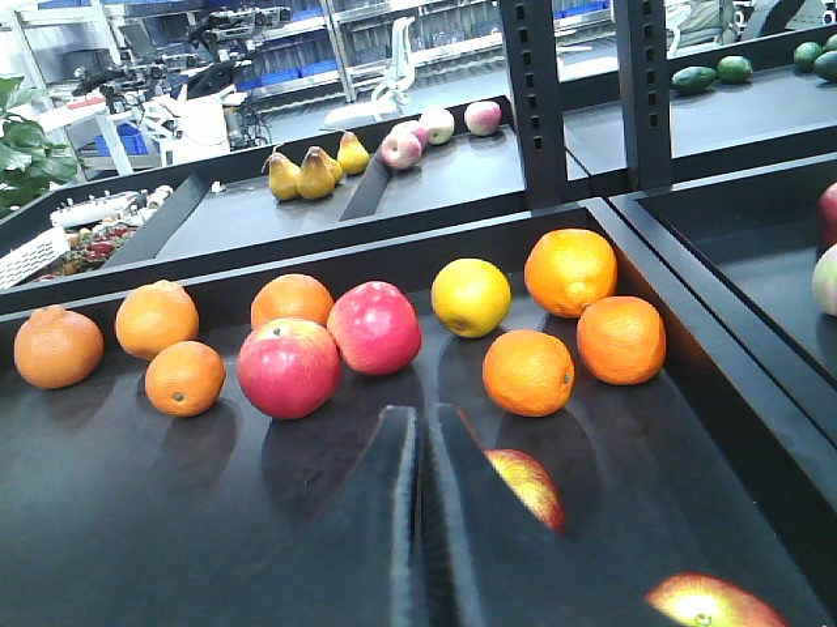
Question: How far from the camera would you say the orange @ column 527, row 365 is, in cm? Digits only.
Answer: 51.7

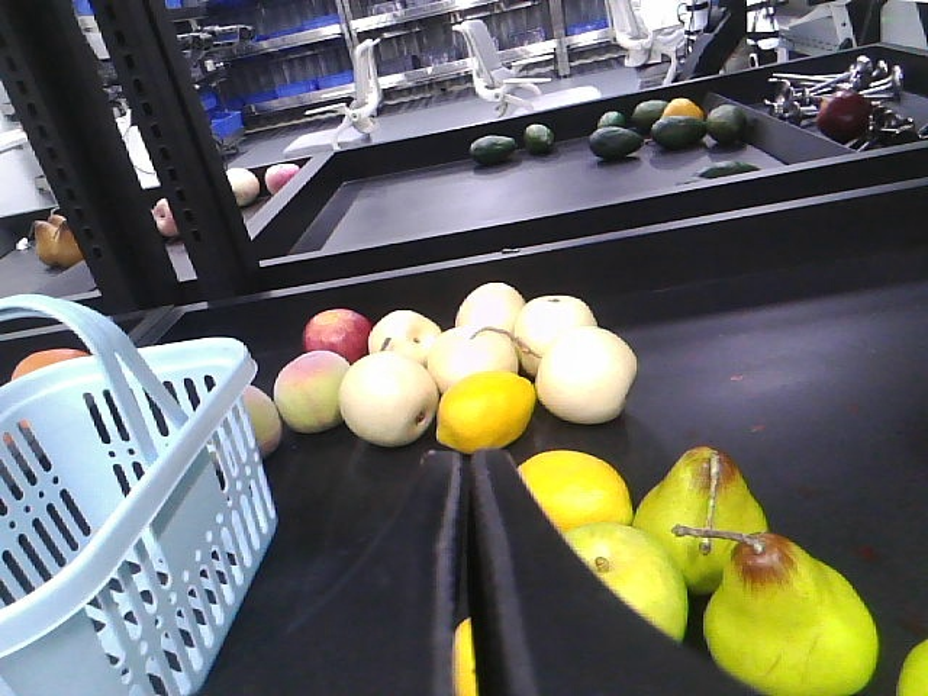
Question: How far from the camera would you say the basket @ column 139, row 518 is, in cm? Digits only.
Answer: 35.8

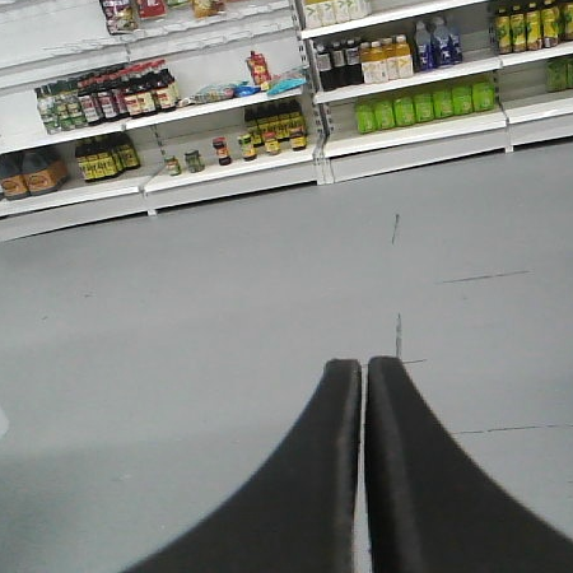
Question: How far from the camera would you say the black divider @ column 287, row 522 is, in cm? Digits only.
Answer: 6.6

